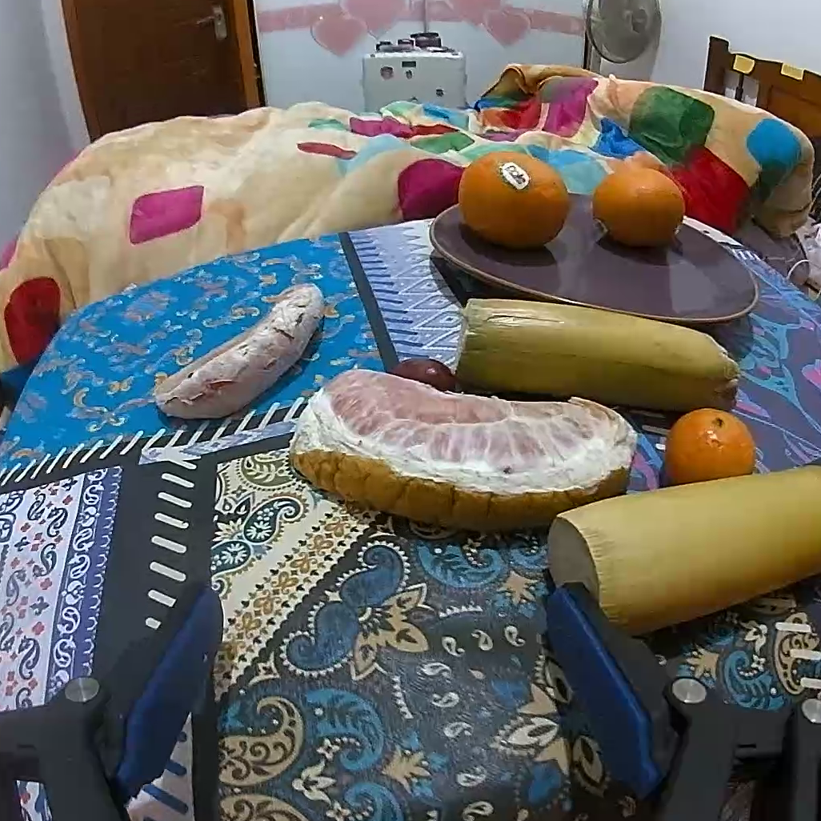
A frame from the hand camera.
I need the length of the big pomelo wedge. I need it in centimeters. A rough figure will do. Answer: 11 centimeters
